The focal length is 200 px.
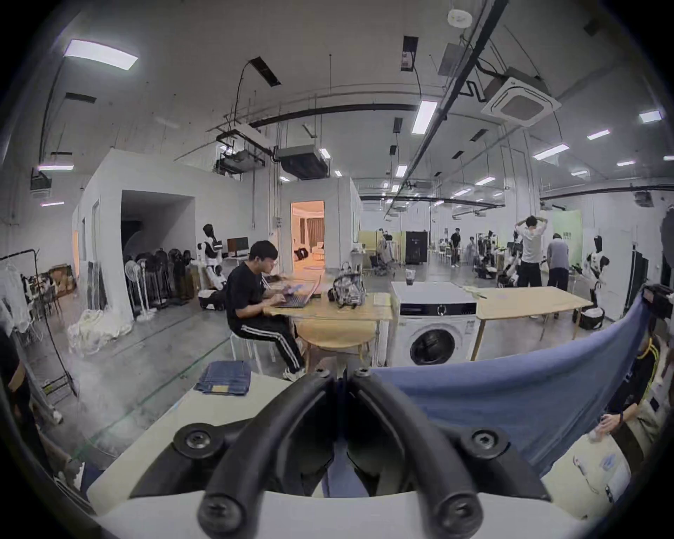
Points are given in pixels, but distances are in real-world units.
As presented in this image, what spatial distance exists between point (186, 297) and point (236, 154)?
12.490 feet

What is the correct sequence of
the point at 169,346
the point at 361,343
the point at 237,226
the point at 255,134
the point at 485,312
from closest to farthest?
the point at 485,312, the point at 361,343, the point at 169,346, the point at 255,134, the point at 237,226

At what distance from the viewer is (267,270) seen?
1.564m

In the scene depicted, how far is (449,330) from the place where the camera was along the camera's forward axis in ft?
3.949

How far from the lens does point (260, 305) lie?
1469 millimetres

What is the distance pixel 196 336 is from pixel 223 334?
17.95 inches

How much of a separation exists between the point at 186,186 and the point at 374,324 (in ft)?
15.380

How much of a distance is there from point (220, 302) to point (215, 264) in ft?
2.347

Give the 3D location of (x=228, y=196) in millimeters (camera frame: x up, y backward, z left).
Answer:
(2011, -4700, 2953)

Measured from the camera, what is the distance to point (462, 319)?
1.161 metres

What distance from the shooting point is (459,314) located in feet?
3.825

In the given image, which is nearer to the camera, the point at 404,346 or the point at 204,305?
the point at 404,346

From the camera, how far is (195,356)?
196.7cm

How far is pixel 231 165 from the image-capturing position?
4.583 m

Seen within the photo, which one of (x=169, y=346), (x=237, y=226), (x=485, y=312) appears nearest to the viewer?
(x=485, y=312)

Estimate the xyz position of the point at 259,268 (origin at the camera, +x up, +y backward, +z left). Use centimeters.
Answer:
(1.5, -152.9, 62.6)

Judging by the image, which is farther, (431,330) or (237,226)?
(237,226)

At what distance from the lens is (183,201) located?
3.773 metres

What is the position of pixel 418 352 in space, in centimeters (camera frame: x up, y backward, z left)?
(-60.2, -130.7, -59.1)

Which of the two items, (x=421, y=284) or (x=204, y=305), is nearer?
(x=421, y=284)

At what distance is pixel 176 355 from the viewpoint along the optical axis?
1.893 m

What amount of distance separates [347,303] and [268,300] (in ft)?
2.126

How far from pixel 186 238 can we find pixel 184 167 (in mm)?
1702
